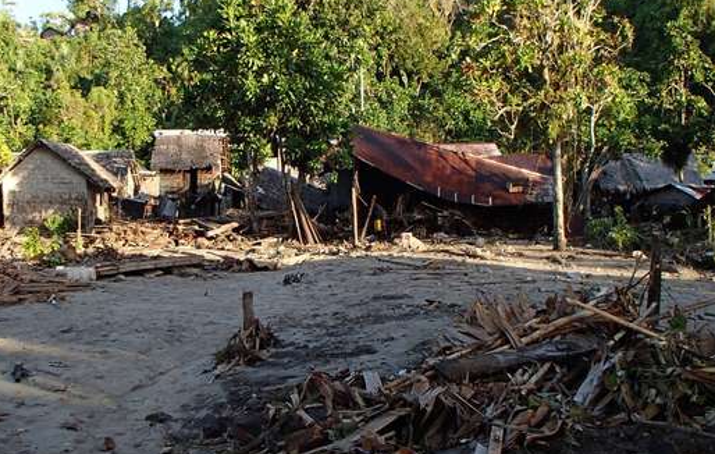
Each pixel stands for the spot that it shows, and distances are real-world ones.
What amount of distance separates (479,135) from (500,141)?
108 cm

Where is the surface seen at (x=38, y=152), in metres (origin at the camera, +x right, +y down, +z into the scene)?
(-12.21, -2.85, 28.60)

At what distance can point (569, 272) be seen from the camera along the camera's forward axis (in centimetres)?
1514

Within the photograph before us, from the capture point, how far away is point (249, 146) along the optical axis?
71.2 ft

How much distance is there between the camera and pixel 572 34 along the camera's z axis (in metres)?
18.8

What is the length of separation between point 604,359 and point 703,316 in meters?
4.64

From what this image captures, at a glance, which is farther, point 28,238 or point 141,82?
point 141,82

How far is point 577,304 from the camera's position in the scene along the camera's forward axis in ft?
22.8

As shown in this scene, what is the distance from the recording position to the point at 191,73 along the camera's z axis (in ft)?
73.9

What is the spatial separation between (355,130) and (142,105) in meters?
23.8

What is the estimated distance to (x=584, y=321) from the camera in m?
6.92

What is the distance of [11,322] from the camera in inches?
464

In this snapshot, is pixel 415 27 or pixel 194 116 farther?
pixel 415 27

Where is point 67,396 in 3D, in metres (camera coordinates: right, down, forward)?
(-3.09, 1.80, 8.03)

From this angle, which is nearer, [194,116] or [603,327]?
[603,327]

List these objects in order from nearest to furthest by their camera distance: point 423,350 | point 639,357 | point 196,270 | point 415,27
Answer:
point 639,357 → point 423,350 → point 196,270 → point 415,27

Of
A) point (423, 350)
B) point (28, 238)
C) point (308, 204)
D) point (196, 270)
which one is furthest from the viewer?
point (308, 204)

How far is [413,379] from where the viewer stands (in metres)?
6.38

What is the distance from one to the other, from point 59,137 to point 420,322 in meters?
33.0

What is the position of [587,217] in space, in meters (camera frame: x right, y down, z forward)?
(7.03, -0.29, 23.53)

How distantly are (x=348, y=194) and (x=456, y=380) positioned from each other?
20.3m

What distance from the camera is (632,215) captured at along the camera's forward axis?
27.9 metres

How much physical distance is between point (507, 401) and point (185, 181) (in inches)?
1393
